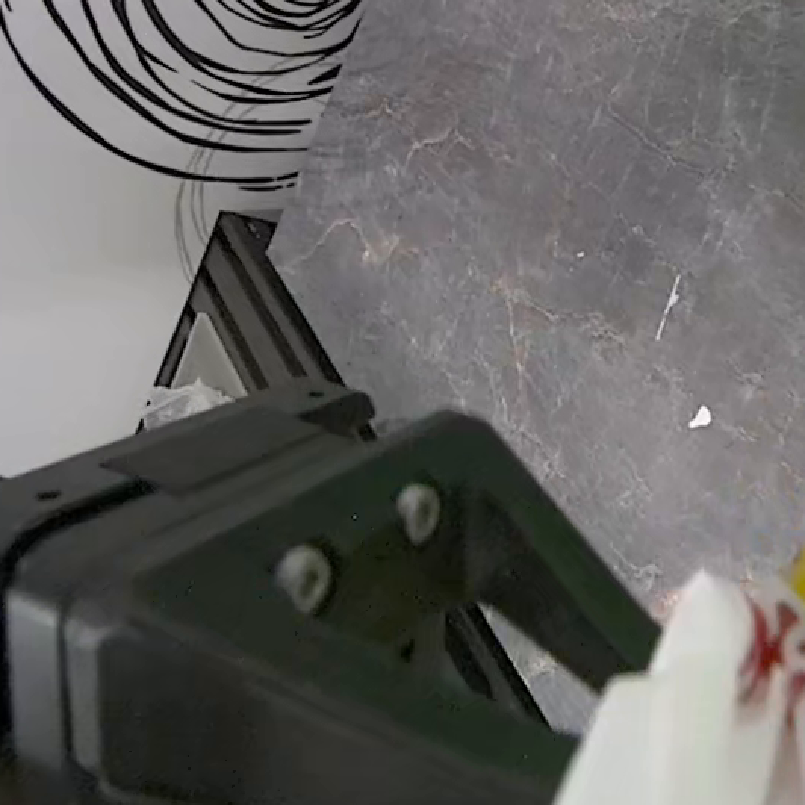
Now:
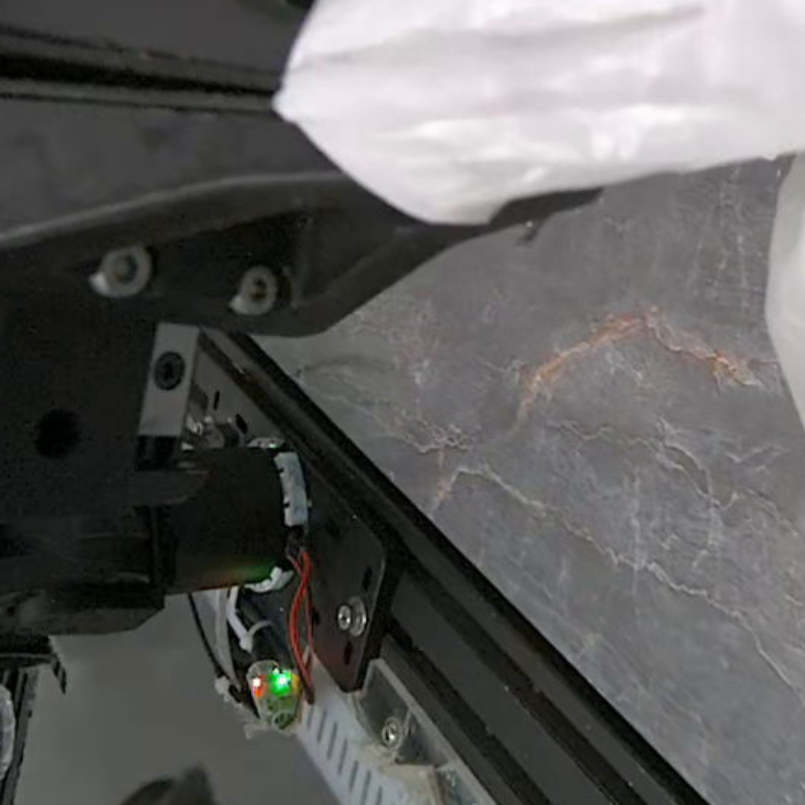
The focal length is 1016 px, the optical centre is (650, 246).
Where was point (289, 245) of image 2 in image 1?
moved
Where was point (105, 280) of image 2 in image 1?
moved
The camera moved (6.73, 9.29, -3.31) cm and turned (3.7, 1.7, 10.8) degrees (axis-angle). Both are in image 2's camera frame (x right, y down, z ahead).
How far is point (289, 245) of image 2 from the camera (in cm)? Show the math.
Same point in image 1: it moved, so can't triangulate
Depth ≈ 14.6 cm
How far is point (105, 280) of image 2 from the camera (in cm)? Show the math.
Same point in image 1: it moved, so can't triangulate
Depth ≈ 12.8 cm
